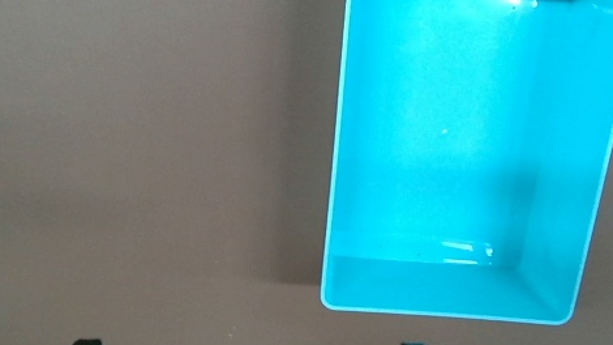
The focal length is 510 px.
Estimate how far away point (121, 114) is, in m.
0.541
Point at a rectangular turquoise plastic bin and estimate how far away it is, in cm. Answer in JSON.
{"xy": [487, 64], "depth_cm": 51.4}
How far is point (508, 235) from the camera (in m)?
0.557
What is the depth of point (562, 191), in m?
0.479
